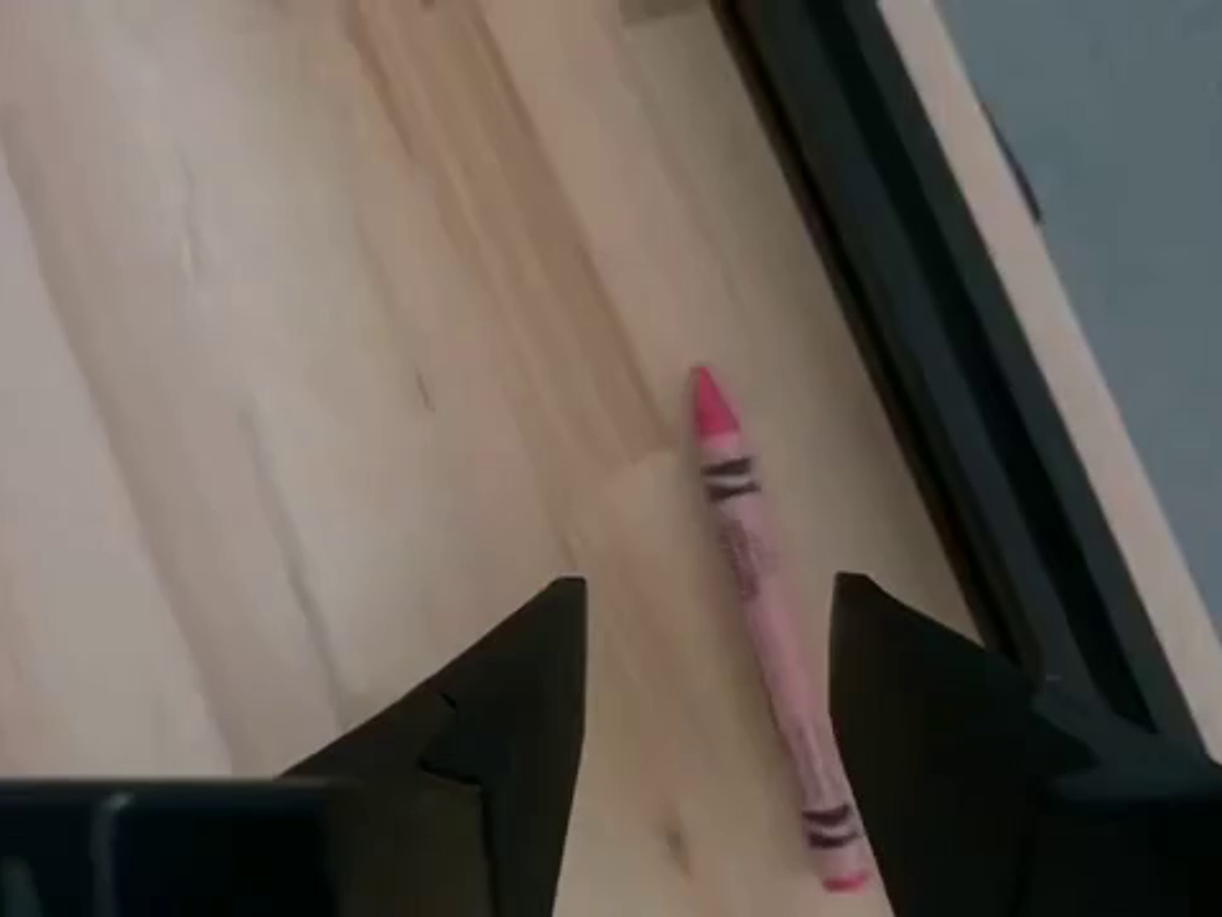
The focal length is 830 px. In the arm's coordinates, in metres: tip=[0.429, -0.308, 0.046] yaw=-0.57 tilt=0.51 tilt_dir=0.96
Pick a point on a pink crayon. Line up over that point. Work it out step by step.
Pink crayon: at (759, 612)
Where the gripper would land: (683, 601)
Gap right in the picture ≈ 0.014 m
Gap up in the picture ≈ -0.002 m
Picture right, in the arm's axes = (cos(yaw), sin(yaw)) = (cos(-0.57), sin(-0.57)) = (0.842, -0.540)
Picture up, in the arm's axes = (-sin(yaw), cos(yaw)) = (0.540, 0.842)
Move = gap right × picture right + gap up × picture up = 0.014 × (0.842, -0.540) + (-0.002) × (0.540, 0.842) = (0.011, -0.009) m
Target = tip + move = (0.429, -0.308) + (0.011, -0.009) = (0.440, -0.317) m
Distance to move = √(0.011² + (-0.009)²) = 0.014 m
Lined up already (within 0.02 m)? 0.014 < 0.02, so yes
